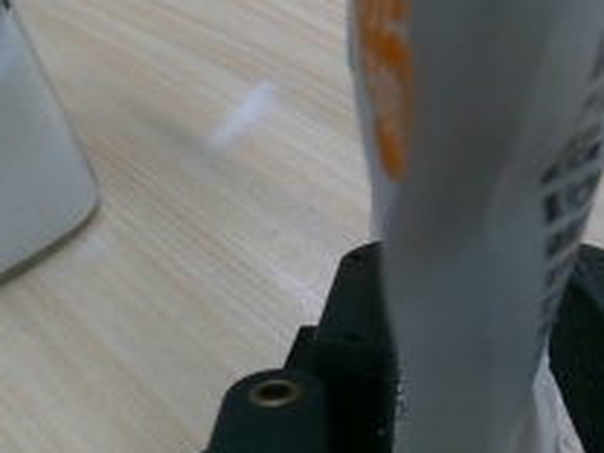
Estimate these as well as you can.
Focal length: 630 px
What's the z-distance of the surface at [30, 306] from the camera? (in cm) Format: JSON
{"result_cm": 18.7}
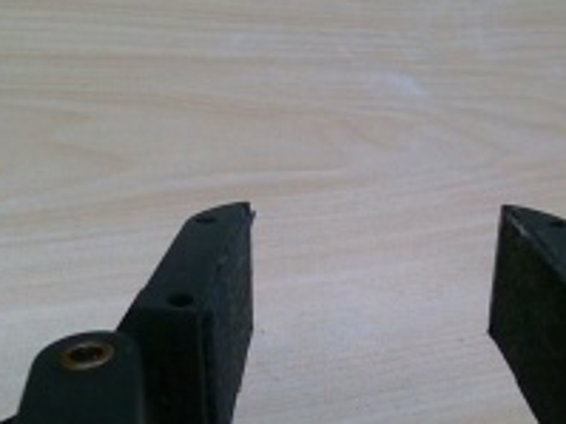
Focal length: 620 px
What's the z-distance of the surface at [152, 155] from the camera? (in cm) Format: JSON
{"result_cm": 20.3}
